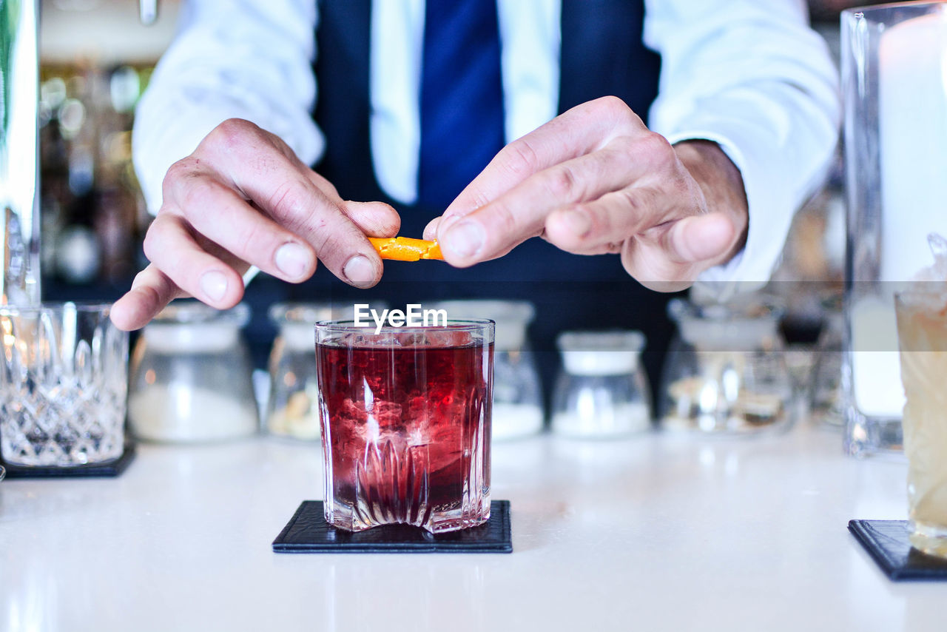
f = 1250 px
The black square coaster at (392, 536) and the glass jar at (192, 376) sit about 11.3 in from each other.
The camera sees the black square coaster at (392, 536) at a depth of 23.2 in.
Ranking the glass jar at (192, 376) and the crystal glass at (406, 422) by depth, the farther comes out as the glass jar.
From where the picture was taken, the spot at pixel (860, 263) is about 30.8 in away.
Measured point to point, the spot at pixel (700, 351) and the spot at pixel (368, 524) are 13.9 in apart.
